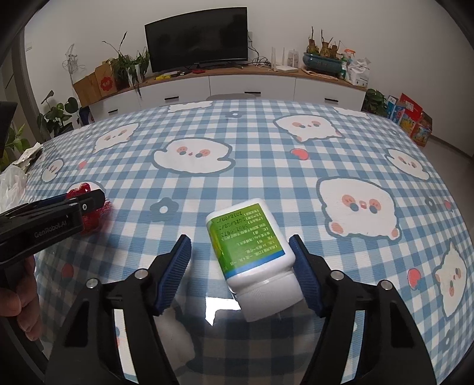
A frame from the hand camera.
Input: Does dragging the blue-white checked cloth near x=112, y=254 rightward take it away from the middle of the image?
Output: no
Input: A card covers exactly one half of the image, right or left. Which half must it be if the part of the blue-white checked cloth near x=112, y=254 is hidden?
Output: left
